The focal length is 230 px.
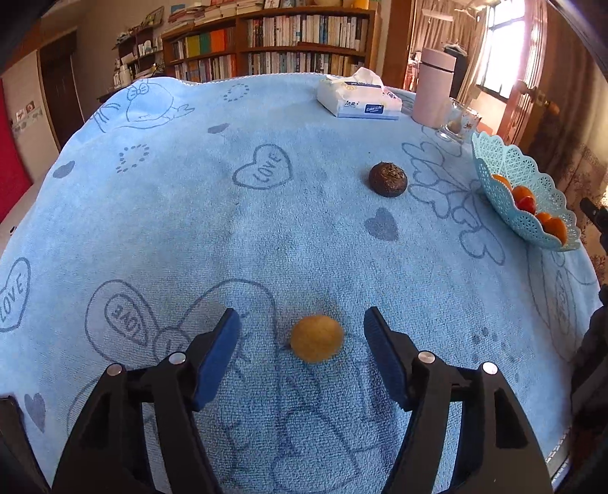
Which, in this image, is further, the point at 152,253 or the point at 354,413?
the point at 152,253

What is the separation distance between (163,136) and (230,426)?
346mm

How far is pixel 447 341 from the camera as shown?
0.13 meters

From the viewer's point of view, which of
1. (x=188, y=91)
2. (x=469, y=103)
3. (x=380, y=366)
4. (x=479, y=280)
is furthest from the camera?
(x=469, y=103)

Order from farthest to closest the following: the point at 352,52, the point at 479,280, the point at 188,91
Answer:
1. the point at 352,52
2. the point at 188,91
3. the point at 479,280

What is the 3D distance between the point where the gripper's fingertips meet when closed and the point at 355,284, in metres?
0.04

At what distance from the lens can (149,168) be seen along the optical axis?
0.22m

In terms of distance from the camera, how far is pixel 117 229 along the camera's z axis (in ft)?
0.54

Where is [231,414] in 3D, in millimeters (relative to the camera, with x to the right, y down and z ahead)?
(-36, 83, 94)

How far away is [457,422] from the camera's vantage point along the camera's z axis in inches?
3.44

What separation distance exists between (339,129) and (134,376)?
327 millimetres

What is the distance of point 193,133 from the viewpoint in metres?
0.27

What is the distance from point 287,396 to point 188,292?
0.290 ft

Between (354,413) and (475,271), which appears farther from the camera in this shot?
(475,271)

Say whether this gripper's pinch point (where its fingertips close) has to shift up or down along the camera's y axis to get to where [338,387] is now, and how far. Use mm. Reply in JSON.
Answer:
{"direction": "down", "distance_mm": 38}

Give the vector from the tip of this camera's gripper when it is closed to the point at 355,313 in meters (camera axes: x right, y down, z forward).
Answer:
(0.034, 0.004, 0.007)

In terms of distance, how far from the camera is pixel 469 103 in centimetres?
270.7

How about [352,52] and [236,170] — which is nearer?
[236,170]

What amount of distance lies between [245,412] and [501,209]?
295mm

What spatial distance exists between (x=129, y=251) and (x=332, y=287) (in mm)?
162

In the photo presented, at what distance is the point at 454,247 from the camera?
0.17 m

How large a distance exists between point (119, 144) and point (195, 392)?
0.33 meters

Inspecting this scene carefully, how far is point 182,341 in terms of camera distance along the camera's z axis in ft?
0.39

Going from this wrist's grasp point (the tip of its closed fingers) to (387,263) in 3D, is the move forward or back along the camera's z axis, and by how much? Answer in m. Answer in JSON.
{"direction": "forward", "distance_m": 0.031}

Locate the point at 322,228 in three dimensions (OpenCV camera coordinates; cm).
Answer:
(1.6, -1.7, 17.7)

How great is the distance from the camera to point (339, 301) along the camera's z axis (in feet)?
0.47

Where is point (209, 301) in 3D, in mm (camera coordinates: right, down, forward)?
(-57, 32, 137)
